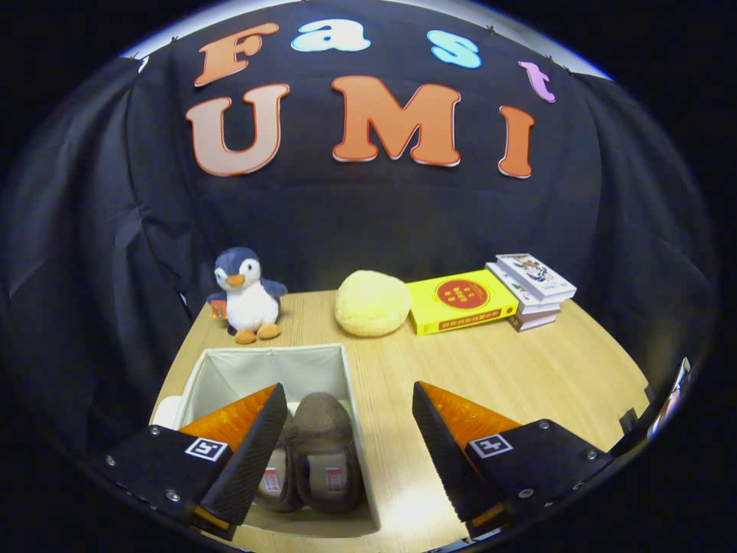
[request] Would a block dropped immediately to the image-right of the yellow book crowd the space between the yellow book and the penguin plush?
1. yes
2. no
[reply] 2
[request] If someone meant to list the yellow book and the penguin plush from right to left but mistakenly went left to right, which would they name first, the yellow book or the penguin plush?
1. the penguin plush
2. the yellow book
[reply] 1
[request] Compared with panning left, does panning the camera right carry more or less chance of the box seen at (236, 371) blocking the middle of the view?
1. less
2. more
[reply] 1
